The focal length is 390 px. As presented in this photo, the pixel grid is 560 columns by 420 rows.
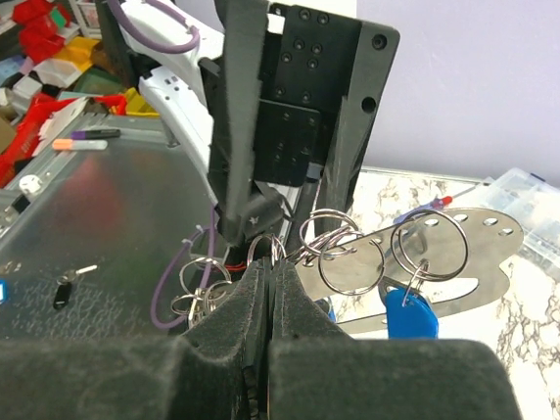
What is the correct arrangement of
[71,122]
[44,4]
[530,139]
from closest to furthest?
[530,139]
[71,122]
[44,4]

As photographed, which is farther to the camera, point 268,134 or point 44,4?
point 44,4

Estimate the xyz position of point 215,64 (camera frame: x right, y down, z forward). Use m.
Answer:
(-0.059, -0.135, 0.359)

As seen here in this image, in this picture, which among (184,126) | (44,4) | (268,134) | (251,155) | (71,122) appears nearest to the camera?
(251,155)

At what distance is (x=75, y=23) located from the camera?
2.249 m

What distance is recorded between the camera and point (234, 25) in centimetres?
18.9

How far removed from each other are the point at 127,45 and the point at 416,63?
17.40 inches

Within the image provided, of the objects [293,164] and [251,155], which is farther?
[293,164]

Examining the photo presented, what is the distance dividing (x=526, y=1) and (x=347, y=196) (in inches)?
21.30

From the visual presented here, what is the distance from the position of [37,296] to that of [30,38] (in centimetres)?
198.0

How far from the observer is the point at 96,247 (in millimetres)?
667

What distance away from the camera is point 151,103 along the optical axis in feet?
1.755

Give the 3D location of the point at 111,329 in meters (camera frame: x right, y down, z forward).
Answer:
(-0.244, 0.173, 0.556)

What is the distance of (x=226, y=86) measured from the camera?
7.38 inches

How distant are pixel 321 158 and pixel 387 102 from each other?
514mm

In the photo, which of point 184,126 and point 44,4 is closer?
point 184,126

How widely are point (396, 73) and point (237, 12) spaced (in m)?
0.531

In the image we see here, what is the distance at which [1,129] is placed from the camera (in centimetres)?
183.7

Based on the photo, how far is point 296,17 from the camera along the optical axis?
20.3 centimetres

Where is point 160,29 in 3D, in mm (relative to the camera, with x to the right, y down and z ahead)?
(-126, -190, 411)

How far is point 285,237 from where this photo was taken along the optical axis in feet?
2.133

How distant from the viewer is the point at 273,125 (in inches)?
8.82

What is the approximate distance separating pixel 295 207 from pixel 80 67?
195.4 centimetres
